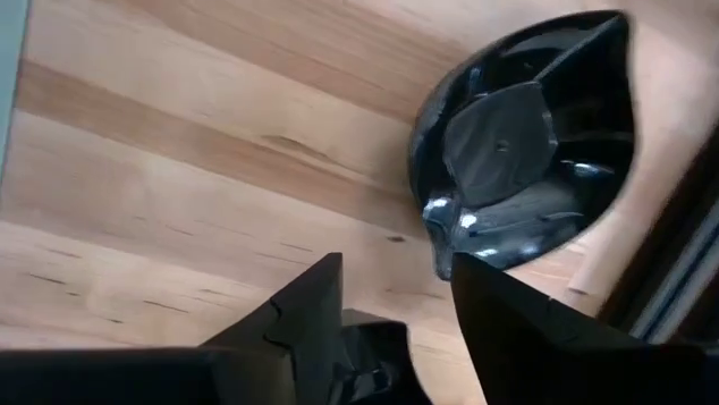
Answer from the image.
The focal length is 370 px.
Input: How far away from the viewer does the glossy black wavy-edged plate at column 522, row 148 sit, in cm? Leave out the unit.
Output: 14.5
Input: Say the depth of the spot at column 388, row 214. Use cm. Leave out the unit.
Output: 15.9
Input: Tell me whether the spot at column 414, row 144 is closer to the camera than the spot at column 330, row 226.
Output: yes
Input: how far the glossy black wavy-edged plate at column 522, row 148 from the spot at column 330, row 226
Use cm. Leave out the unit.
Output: 8.4
